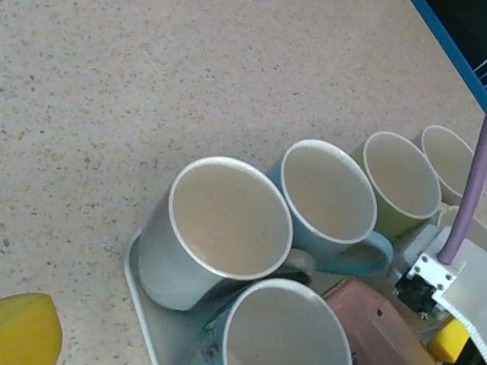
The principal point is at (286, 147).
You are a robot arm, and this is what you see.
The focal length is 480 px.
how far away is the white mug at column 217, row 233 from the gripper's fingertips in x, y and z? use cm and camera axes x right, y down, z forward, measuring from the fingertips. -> (-4.7, 2.3, 22.4)
